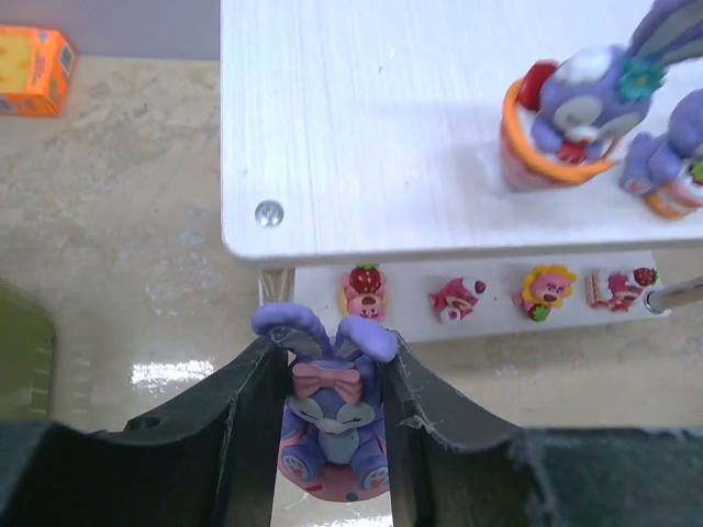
How much further from the lens than the point at (370, 157) is the point at (100, 352) (inches)? No need to be exact.
around 11 inches
For this image, is the point at (104, 237) less than 49 inches away from the camera? Answer yes or no.
yes
is the point at (290, 379) behind the point at (669, 157) depth-wise
Answer yes or no.
no
